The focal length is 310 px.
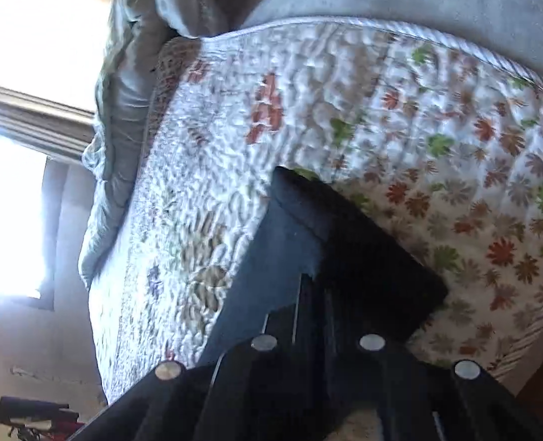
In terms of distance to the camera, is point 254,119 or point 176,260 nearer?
point 254,119

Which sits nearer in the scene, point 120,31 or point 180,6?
point 180,6

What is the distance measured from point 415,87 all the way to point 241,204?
7.60 inches

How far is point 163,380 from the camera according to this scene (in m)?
0.07

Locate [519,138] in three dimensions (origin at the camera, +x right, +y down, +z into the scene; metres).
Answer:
(0.129, -0.043, 0.118)

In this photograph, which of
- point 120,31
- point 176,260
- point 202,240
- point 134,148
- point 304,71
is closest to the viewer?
point 304,71

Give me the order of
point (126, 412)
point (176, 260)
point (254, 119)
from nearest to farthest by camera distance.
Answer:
1. point (126, 412)
2. point (254, 119)
3. point (176, 260)

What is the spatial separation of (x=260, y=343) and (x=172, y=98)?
0.72 meters

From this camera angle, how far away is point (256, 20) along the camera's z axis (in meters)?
0.39

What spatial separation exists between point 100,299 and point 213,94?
143.1cm

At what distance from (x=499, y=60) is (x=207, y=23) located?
0.49 m

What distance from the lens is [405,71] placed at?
0.18 m

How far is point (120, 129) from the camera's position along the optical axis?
78.3 centimetres

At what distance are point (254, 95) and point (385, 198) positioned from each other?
21.7cm

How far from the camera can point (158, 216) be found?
23.15 inches

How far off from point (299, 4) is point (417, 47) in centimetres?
20.2

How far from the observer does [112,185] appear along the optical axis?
995 millimetres

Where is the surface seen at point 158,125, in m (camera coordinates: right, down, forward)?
(-0.305, -0.243, 0.744)

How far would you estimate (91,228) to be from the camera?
1407mm

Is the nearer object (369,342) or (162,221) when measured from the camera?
(369,342)

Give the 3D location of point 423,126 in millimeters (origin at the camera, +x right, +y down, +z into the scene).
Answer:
(91, -58, 164)

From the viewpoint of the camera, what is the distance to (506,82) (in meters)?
0.12

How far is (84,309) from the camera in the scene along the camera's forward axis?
93.37 inches
